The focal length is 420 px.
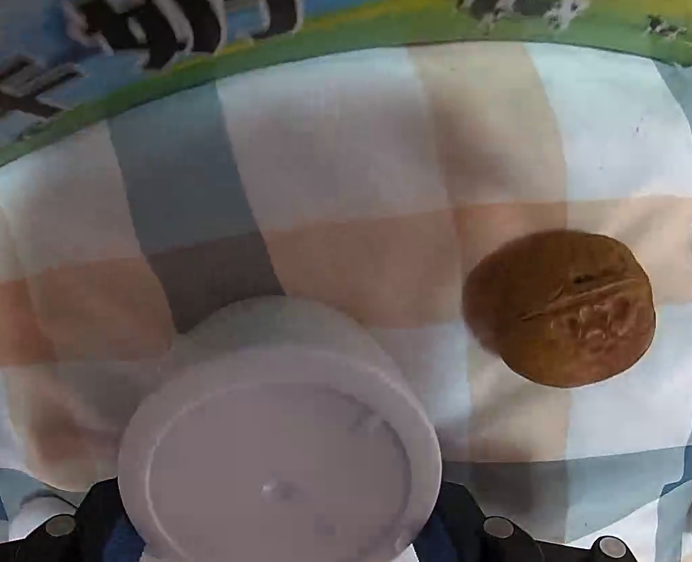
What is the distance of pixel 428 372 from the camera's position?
103 mm

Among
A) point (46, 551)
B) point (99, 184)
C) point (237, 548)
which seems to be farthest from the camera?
point (99, 184)

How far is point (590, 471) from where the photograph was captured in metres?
0.11

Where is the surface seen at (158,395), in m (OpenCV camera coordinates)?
(-0.032, 0.019, 0.064)

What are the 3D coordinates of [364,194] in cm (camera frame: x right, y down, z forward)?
(0.5, -2.0, 9.5)

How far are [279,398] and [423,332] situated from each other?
0.05m

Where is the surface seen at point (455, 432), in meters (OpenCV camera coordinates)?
(0.031, 0.040, 0.107)

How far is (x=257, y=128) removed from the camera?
90 millimetres

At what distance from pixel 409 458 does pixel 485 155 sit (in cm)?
6.9

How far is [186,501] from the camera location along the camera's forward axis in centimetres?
6.8

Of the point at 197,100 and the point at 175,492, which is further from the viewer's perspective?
the point at 197,100

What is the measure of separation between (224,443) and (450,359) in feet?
0.20

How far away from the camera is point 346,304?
0.325 ft

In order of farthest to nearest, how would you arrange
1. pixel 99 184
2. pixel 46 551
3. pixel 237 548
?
pixel 99 184 > pixel 237 548 > pixel 46 551

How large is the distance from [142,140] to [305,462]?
8.1cm

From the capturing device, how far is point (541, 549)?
0.220 feet

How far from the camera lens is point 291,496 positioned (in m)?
0.07

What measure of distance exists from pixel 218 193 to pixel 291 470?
0.205 ft

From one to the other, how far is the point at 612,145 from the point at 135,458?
133 millimetres

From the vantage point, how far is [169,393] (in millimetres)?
64

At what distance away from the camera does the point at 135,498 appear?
0.07 m

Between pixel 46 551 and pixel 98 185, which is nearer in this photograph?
pixel 46 551

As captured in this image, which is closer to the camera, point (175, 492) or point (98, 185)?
point (175, 492)
